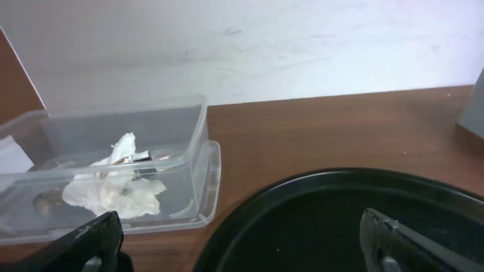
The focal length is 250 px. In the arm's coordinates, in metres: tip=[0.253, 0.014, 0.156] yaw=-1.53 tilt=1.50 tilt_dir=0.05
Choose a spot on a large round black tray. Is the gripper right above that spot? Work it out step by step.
Large round black tray: at (340, 220)
Spot straight below the gripper: below the image
Error right in the image ≈ 0.101 m
Error up in the image ≈ 0.136 m
Image right, in the arm's axes = (cos(yaw), sin(yaw)) = (cos(-1.53), sin(-1.53)) = (0.041, -0.999)
Image up, in the arm's axes = (-sin(yaw), cos(yaw)) = (0.999, 0.041)
Move = error right · image right + error up · image up = 0.101 · (0.041, -0.999) + 0.136 · (0.999, 0.041) = (0.140, -0.095) m
Target = tip + move = (0.253, 0.014) + (0.140, -0.095) = (0.393, -0.081) m
Length of the move = √(0.140² + (-0.095)²) = 0.169 m
Lined up (within 0.02 m)? 0.169 ≥ 0.02, so no
